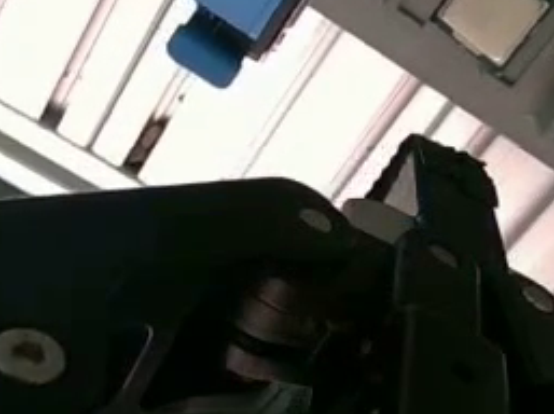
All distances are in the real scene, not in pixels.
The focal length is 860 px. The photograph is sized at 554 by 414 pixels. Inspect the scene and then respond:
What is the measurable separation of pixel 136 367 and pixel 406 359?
3.0cm

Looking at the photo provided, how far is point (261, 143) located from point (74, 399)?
0.311 m

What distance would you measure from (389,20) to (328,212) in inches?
9.21

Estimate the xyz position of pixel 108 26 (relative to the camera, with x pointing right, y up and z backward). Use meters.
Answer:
(-0.068, 0.074, -0.367)

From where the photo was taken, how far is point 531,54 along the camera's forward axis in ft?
1.067

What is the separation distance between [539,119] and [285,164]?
11.3 cm

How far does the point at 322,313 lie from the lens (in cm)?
11.0

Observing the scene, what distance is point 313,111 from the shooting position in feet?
1.214

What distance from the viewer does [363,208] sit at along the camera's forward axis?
14.0 cm

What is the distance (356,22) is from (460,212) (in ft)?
0.686

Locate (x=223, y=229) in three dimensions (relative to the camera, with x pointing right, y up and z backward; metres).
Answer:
(-0.006, -0.003, -0.105)

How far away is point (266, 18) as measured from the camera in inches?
7.37

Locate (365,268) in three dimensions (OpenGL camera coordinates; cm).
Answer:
(1.2, -0.8, -11.7)

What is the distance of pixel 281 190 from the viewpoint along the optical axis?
4.58 inches

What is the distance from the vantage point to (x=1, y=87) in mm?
387

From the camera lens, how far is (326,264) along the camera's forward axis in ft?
0.354

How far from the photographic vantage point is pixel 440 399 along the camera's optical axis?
85mm

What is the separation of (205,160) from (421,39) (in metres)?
0.112
